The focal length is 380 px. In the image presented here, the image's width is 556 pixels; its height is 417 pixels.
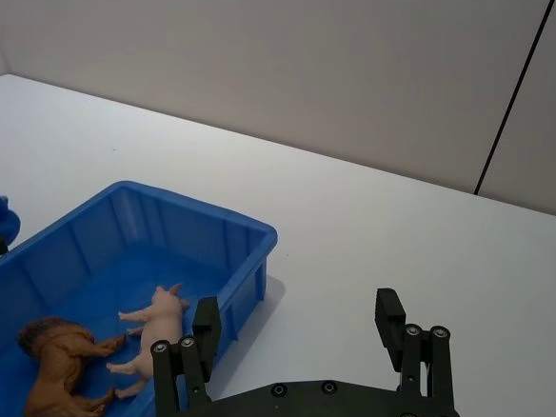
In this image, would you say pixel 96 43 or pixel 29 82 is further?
pixel 29 82

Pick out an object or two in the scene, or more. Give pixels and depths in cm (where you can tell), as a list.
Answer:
- pig (155, 337)
- brown doll (60, 369): 25.6 cm

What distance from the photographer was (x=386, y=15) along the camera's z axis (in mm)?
435

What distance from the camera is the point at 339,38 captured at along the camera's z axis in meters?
0.474

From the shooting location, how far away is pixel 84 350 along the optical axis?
0.886 ft

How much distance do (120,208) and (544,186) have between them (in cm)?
49.0

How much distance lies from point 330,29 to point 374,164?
0.194 m

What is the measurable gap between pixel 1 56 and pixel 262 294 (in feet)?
2.656

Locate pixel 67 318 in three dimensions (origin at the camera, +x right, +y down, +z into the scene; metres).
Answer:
(-0.182, 0.095, 0.326)

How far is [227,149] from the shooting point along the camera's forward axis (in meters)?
0.571

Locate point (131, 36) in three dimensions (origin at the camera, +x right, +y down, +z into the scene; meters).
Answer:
(-0.239, -0.281, 0.613)

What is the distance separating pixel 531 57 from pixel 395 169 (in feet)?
0.677

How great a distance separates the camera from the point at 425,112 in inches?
18.59

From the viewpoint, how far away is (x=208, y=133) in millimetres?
610

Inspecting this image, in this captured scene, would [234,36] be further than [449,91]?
Yes

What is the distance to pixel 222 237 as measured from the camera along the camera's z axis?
13.65 inches

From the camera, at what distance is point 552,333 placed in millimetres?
320

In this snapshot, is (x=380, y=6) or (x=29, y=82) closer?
(x=380, y=6)
